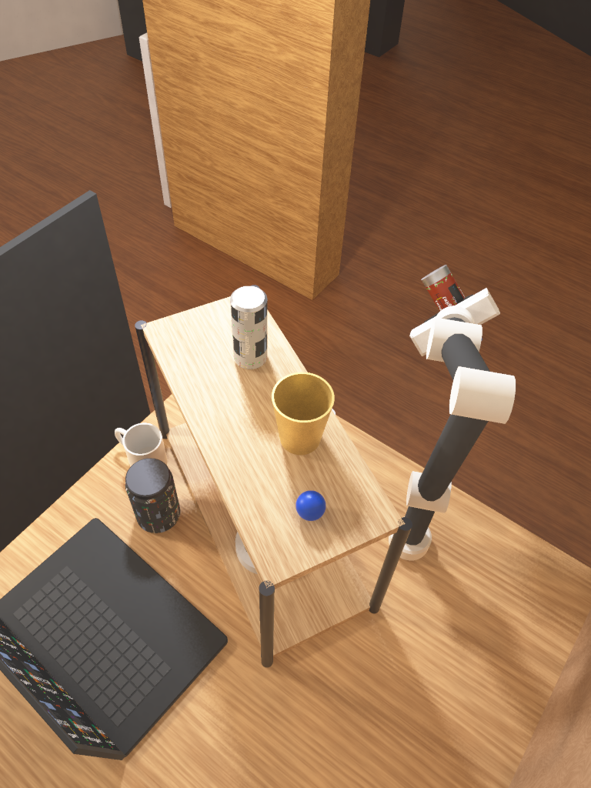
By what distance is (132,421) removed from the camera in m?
1.993

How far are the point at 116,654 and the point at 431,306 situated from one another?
1.773 meters

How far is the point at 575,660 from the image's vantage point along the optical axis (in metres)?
1.038

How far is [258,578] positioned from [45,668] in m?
0.366

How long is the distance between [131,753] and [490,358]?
1.752 meters

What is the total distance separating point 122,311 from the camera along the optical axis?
168.6 cm

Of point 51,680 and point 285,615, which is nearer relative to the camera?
point 51,680

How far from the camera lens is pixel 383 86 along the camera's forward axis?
342.0cm

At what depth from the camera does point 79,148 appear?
2995 millimetres

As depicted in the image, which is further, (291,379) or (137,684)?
(137,684)

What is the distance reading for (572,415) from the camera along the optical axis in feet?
7.135

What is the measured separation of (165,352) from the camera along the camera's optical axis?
104.2 centimetres

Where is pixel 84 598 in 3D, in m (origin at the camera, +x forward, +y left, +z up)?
(1.117, 0.359, -0.347)

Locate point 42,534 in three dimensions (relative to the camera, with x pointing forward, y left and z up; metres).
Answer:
(1.197, 0.461, -0.256)

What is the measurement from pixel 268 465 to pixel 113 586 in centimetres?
41.6

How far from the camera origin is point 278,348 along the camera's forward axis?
3.458ft

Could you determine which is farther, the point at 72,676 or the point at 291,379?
the point at 72,676
